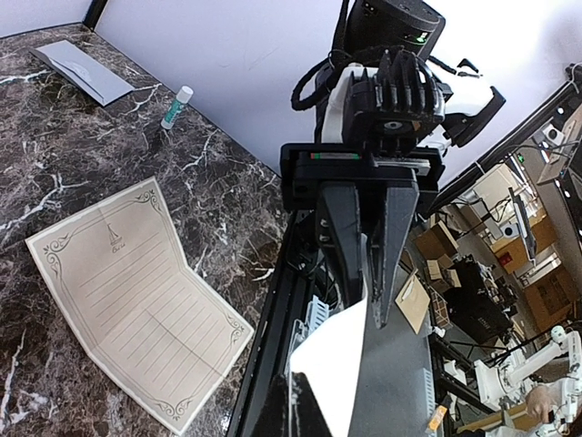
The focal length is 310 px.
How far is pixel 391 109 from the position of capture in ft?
0.334

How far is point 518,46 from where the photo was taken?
0.486 metres

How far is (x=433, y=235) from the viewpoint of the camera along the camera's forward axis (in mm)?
3402

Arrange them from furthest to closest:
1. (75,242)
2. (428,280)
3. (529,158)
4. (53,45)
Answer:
(529,158), (428,280), (53,45), (75,242)

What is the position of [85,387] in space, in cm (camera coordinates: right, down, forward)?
(-19.2, 16.2, 23.0)

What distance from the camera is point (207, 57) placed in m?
0.653

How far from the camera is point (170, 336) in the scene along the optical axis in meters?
0.326

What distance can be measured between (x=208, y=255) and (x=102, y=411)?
0.865 ft

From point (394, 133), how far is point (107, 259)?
295mm

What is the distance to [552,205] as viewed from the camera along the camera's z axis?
4146 millimetres

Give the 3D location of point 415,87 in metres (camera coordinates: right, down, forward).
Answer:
(0.047, -0.047, 0.098)

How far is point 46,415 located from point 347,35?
398 mm

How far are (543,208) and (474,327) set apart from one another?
2899 mm

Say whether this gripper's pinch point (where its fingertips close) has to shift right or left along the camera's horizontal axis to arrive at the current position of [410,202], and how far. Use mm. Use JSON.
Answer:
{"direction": "right", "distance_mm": 67}

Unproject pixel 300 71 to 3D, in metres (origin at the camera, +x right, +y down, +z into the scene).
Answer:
(0.038, -0.328, 0.640)

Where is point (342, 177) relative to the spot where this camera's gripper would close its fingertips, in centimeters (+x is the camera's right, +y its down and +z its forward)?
(3.0, -7.7, 7.7)

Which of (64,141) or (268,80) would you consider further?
(268,80)

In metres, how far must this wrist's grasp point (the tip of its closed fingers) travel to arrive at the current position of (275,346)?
0.353

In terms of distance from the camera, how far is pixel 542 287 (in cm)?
418.8

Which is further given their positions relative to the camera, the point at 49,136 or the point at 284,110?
the point at 284,110

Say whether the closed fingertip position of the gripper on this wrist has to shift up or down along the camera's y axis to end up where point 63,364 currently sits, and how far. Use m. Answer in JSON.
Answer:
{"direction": "down", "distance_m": 0.086}

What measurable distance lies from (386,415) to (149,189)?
535mm

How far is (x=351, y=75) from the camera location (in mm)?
108

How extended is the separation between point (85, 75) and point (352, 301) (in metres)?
0.608

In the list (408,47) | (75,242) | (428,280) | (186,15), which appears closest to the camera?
(408,47)

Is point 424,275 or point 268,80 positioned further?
point 424,275

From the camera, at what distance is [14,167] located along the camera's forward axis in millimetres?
292
